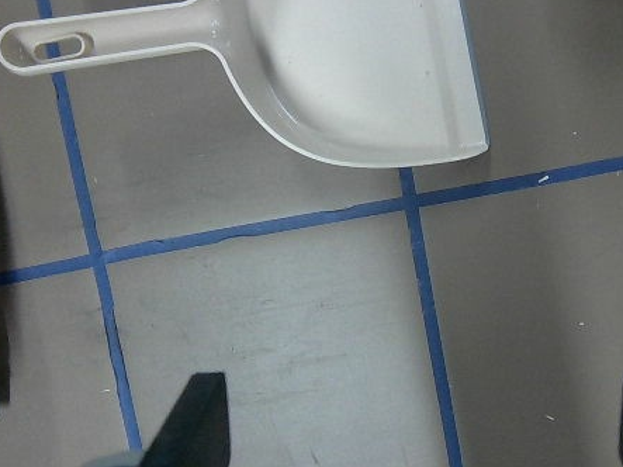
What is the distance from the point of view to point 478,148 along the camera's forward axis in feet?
1.491

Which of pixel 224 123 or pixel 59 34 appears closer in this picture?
pixel 59 34

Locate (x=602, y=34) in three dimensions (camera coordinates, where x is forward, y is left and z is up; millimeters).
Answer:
(446, -206, 142)

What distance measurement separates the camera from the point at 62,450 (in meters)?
0.532

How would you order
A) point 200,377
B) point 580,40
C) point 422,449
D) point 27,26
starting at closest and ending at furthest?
point 200,377 → point 27,26 → point 580,40 → point 422,449

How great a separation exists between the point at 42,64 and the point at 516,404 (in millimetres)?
396

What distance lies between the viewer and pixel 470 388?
1.588 ft

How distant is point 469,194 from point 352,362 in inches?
5.98

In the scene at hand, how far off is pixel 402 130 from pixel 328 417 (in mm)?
222

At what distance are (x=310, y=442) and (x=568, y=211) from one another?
0.259 metres

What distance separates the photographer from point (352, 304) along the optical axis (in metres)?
0.489

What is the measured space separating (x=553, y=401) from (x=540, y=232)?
12.7cm

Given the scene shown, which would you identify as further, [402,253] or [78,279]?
[78,279]

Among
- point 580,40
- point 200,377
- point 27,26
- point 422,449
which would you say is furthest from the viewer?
point 422,449

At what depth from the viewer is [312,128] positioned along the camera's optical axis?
1.557 feet

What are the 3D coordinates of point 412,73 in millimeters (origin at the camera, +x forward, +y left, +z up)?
(462, -72, 114)

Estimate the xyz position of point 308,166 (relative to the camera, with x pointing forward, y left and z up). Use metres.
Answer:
(0.483, 0.002, 0.049)

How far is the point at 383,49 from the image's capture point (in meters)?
0.464

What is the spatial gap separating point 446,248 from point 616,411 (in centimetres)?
17.6

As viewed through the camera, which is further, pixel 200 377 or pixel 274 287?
pixel 274 287

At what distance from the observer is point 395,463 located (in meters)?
0.497

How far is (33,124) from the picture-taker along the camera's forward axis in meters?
0.508

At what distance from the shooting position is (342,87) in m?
0.470
